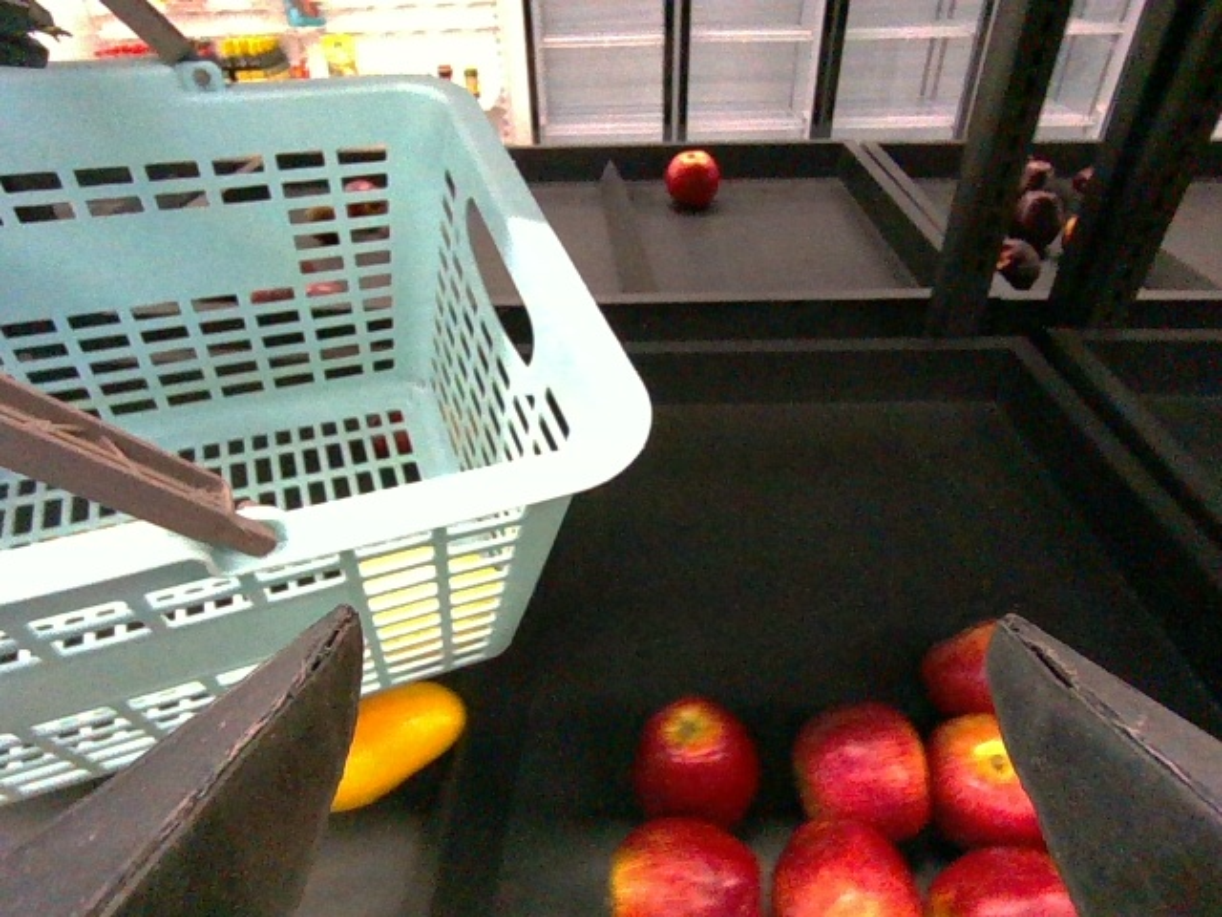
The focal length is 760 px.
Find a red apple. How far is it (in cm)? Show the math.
Pixel: (858, 765)
Edge pixels: (795, 771), (928, 771)
Apparent span = 928 − 795 = 133 px
Actual span ≈ 7.3 cm
Distance from the camera = focal length × actual span / apparent span = 760 × 7.3 / 133 = 41.7 cm
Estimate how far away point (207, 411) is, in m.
0.46
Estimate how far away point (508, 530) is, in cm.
26.3
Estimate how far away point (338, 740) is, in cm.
9.1
